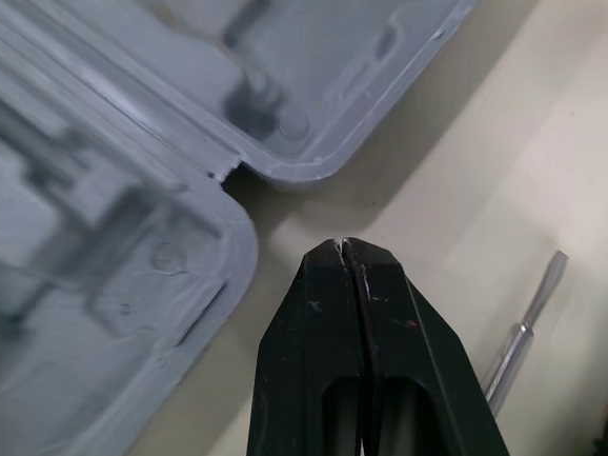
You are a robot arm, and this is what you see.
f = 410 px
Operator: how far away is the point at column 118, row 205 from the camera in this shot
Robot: 99 mm
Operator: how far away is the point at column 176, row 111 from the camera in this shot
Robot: 106 mm
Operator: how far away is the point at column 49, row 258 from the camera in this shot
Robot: 97 mm
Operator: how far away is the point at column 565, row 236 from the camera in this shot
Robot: 108 mm
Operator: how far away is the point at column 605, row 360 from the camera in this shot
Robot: 100 mm
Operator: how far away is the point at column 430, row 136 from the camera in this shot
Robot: 112 mm
